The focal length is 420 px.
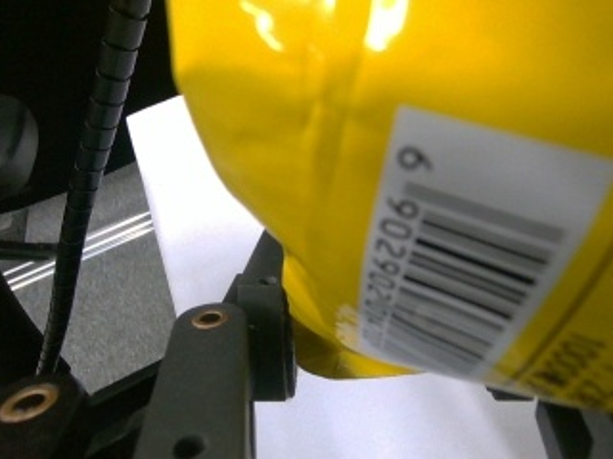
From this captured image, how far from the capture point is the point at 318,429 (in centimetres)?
17.7

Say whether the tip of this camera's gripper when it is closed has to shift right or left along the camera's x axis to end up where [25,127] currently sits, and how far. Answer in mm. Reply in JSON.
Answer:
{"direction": "left", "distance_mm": 157}

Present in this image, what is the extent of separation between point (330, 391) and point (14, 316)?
0.646ft

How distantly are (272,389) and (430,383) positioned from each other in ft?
0.38

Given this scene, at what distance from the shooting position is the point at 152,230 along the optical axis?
4.021 feet

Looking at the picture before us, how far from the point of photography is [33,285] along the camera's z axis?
45.87 inches

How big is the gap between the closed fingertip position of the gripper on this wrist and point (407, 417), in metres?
0.10

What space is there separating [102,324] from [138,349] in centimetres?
12.9

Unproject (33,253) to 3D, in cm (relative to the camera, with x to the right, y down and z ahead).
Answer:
(-73.3, 6.5, 119.0)

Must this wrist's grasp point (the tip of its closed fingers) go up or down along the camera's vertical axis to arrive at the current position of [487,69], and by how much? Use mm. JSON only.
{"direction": "up", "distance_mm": 21}

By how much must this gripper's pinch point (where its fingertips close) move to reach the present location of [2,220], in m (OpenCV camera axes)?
(-0.923, -0.032, 1.217)

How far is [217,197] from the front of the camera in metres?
0.28

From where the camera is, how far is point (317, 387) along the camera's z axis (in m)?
0.19

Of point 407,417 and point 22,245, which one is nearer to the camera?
point 407,417

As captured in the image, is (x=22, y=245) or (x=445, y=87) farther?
(x=22, y=245)

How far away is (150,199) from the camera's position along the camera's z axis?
289 mm

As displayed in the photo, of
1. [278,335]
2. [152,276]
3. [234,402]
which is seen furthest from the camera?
[152,276]

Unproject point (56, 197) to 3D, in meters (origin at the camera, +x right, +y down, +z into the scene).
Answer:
(-0.752, -0.096, 1.329)

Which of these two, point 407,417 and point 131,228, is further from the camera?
point 131,228

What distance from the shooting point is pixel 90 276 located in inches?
45.85

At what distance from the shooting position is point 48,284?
3.799 feet

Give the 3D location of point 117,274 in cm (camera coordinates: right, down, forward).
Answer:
(-49.7, 12.0, 115.4)

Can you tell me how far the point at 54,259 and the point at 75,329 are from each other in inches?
9.92

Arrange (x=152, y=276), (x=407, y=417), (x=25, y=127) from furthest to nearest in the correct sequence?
(x=152, y=276), (x=25, y=127), (x=407, y=417)

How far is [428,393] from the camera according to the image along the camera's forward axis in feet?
0.57

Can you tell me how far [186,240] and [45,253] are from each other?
44.30 inches

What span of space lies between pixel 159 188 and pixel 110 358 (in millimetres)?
867
